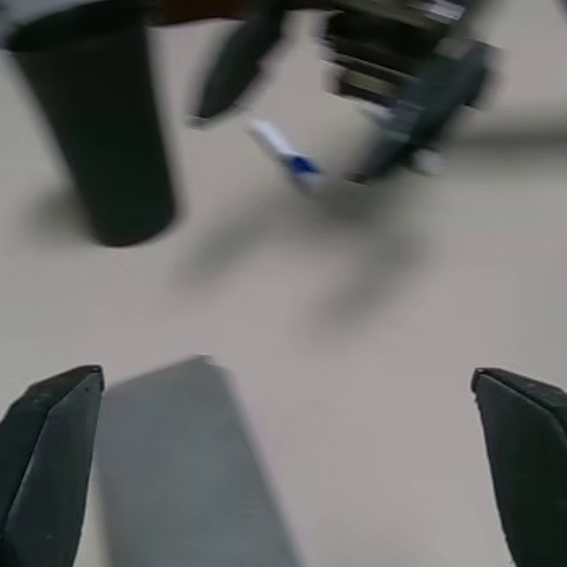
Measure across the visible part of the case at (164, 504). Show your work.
True size ~ 5.7 cm
Endpoints: (102, 513), (273, 491)
Apparent size = sqrt((273 - 102)**2 + (513 - 491)**2) = 172 px
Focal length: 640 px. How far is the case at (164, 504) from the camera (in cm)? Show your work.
Distance from the camera = focal length * true size / apparent size = 640 * 5.7 / 172 = 21.2 cm
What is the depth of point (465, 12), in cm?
27.0
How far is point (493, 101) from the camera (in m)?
0.442
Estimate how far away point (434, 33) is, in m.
0.276
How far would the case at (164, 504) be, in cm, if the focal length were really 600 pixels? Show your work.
Distance from the camera = focal length * true size / apparent size = 600 * 5.7 / 172 = 19.9 cm
